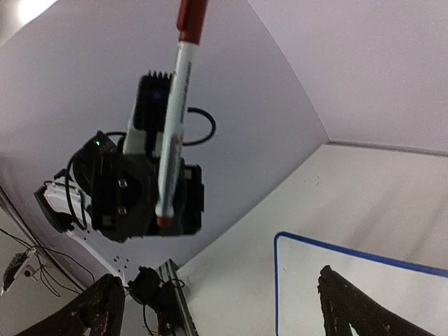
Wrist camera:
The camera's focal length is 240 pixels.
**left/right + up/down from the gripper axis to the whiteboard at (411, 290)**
17.0 cm to the right / 7.6 cm down

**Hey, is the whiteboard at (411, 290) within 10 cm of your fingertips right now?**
no

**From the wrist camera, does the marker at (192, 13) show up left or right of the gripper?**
left

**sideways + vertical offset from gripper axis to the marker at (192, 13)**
1.5 cm to the left / 11.1 cm up

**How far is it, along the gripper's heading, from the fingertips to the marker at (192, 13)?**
6.3 cm

